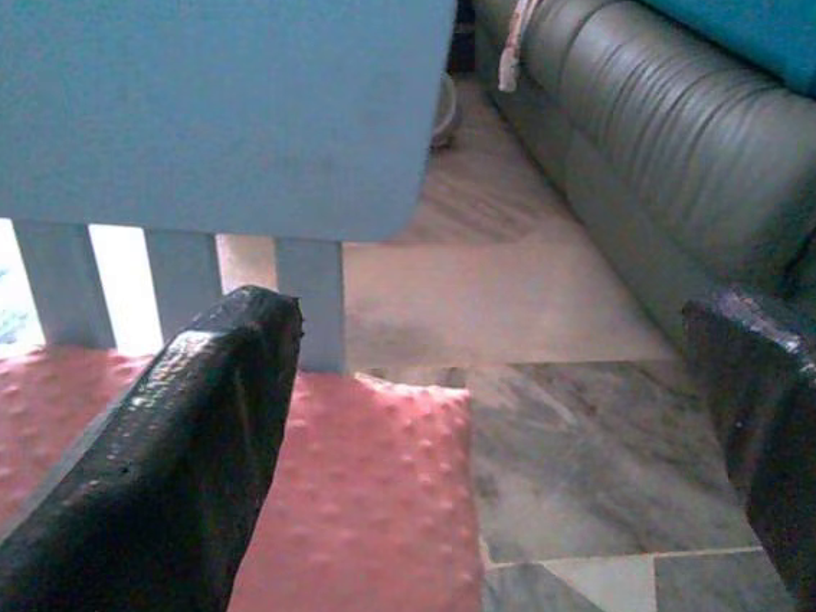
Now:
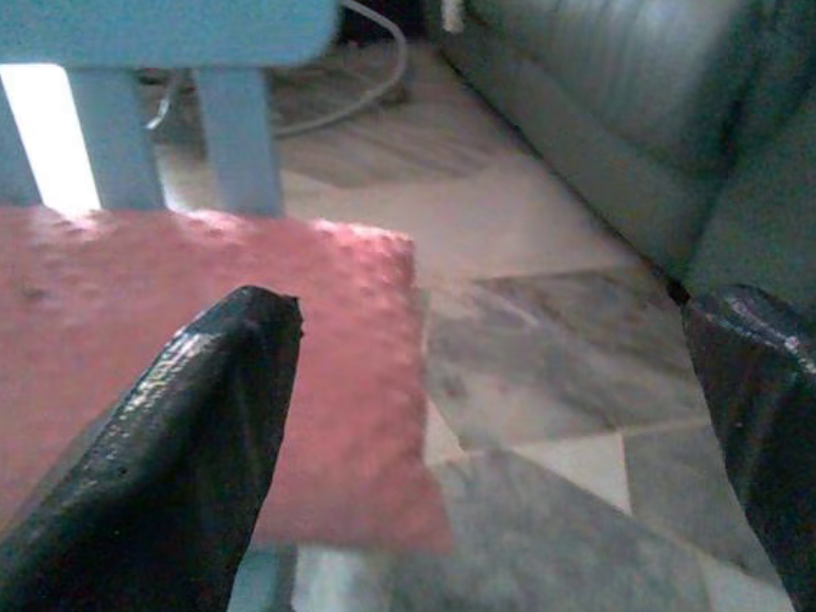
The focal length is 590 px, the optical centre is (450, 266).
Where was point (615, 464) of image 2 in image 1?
[645, 591]
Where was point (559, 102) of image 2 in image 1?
[612, 190]
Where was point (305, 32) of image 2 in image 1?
[388, 215]
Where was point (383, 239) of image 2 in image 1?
[445, 413]
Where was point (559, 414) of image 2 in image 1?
[590, 526]
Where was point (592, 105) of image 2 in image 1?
[648, 205]
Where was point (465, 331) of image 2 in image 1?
[499, 422]
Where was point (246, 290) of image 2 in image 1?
on the gripper
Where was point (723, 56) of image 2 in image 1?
[797, 199]
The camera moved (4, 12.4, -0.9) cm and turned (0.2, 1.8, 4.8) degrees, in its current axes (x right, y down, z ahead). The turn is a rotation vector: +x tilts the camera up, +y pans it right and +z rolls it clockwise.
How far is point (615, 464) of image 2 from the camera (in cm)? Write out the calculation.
Same point in image 1: (645, 591)
Lens distortion: small
Without the rotation = (645, 591) rotated by (-0.2, -1.8, -4.8) degrees = (651, 574)
Parallax in y = 574 − 464 = 110 px
Pixels from centre = 574 − 266 = 308 px
Depth = (focal length × move down − pixels from centre × move ahead) / parallax = (590 × 12.4 − 308 × (-0.9)) / 110 = (7316 − (-277.2)) / 110 = 7593.2 / 110 = 69.0 cm
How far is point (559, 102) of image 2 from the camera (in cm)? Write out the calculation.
Same point in image 1: (612, 190)
Lens distortion: small
Without the rotation = (612, 190) rotated by (-0.2, -1.8, -4.8) degrees = (585, 180)
Parallax in y = 180 − 102 = 78 px
Pixels from centre = 180 − 266 = -86 px
Depth = (focal length × move down − pixels from centre × move ahead) / parallax = (590 × 12.4 − (-86) × (-0.9)) / 78 = (7316 − 77.4) / 78 = 7238.6 / 78 = 92.8 cm
